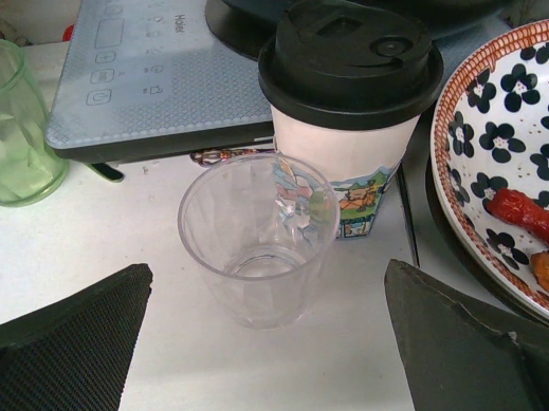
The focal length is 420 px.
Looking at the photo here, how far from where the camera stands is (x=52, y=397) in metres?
0.084

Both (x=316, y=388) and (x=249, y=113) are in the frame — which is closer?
(x=316, y=388)

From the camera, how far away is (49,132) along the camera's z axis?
27.1cm

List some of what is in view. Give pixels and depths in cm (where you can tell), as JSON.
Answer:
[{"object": "flowered plate", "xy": [529, 169], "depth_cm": 24.7}, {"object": "clear plastic cup", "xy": [259, 238]}, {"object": "grey cooktop", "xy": [159, 63], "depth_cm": 31.8}, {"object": "lidded paper cup", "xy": [349, 85], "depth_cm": 17.5}]

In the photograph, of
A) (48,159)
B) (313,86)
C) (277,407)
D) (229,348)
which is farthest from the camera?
(48,159)

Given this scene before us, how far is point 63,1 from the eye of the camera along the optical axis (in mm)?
453

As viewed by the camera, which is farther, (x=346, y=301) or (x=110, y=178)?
(x=110, y=178)

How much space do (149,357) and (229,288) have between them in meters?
0.080

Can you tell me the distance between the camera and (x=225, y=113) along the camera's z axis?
27.9 cm

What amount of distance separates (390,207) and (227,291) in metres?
0.144

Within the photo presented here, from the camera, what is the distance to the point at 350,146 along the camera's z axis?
0.638ft

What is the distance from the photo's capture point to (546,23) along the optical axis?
0.838ft

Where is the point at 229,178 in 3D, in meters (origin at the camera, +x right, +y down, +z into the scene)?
(-0.023, -0.014, 0.209)

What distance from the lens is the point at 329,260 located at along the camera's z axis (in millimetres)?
257

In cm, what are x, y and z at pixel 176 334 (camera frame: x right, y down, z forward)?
(-5.6, 7.3, 23.0)

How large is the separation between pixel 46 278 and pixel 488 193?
273mm

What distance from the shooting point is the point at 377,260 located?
25.6 centimetres

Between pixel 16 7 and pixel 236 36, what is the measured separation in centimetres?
29.2
